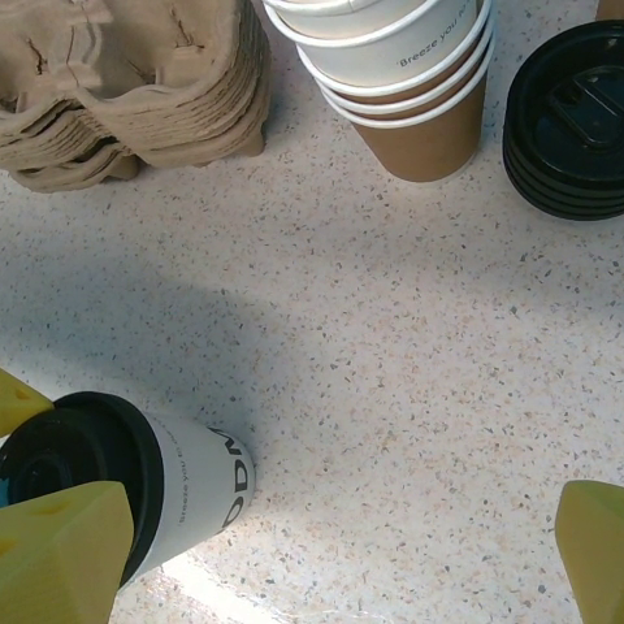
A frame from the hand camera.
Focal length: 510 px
### For someone behind the camera facing the same way, is the cup on their right-hand side?
No

### Which side of the image is free of the black lid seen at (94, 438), left or right?
Right

